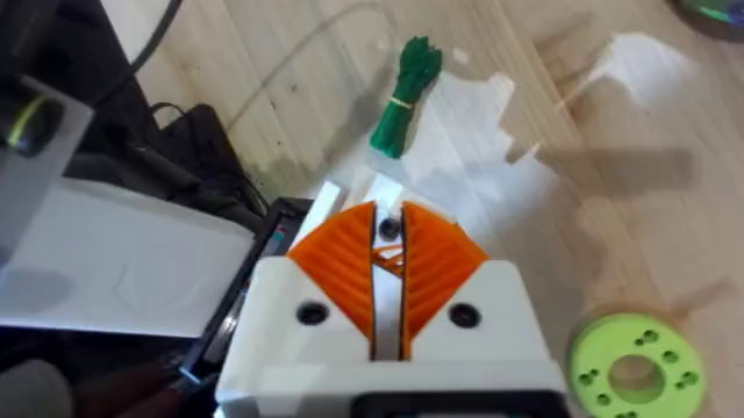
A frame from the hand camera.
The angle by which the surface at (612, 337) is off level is 1 degree.
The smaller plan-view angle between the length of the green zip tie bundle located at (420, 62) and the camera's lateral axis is 64 degrees.
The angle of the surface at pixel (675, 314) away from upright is 90 degrees.
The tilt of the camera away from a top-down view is 19 degrees.
